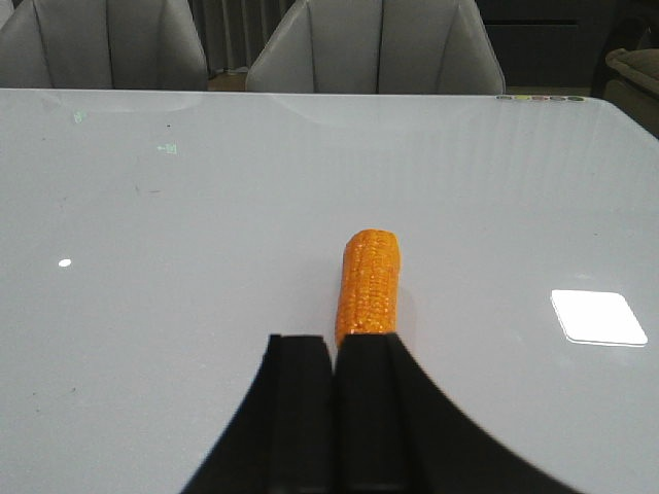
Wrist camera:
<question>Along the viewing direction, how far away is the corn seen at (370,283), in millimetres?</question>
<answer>342mm.</answer>
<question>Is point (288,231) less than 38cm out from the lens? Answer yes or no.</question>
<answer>No.</answer>
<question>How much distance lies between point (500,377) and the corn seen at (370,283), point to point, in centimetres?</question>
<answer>They're about 10.1cm apart.</answer>
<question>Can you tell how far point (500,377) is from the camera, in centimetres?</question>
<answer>Roughly 32.5cm.</answer>
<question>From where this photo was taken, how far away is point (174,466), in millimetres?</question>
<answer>Around 274mm.</answer>
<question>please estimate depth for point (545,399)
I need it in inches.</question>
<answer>Roughly 12.2in from the viewpoint.</answer>
